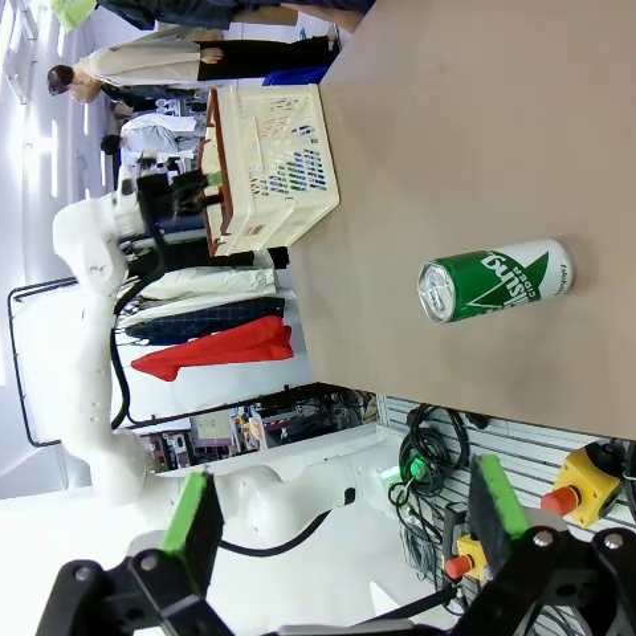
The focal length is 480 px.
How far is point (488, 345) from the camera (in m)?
0.535
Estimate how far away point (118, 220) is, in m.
0.770
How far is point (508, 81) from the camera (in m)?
0.407
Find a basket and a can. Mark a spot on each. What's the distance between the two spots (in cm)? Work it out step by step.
Basket: pixel (280, 182), depth ≈ 80.6 cm
Can: pixel (465, 285), depth ≈ 34.6 cm
Gap across the image ≈ 31.0 cm
Depth gap = 80.6 − 34.6 = 46.0 cm
Total distance = √(gap across the image² + depth gap²) = √(31.0² + 46.0²) = 55.5 cm
